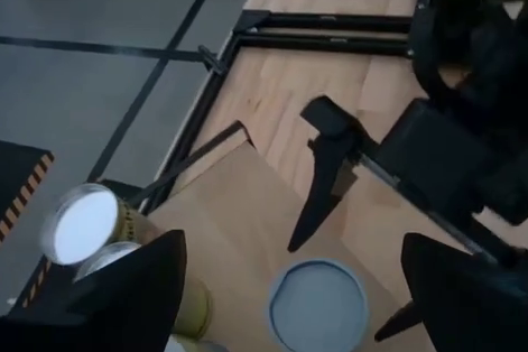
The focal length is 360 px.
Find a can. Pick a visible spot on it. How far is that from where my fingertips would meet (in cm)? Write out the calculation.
Where the fingertips would meet: at (303, 252), depth ≈ 11.0 cm
Can: at (93, 220), depth ≈ 27.5 cm
Ahead = object depth - fingertip depth = 27.5 - 11.0 = 16.5 cm
Right of the fingertips ≈ -14.4 cm
Down from the fingertips ≈ 0.4 cm
Straight-line distance = √(ahead² + right² + down²) = √(16.5² + (-14.4)² + 0.4²) = 21.9 cm
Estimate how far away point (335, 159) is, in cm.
22.8
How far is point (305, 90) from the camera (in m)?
0.605
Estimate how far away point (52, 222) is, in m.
0.281
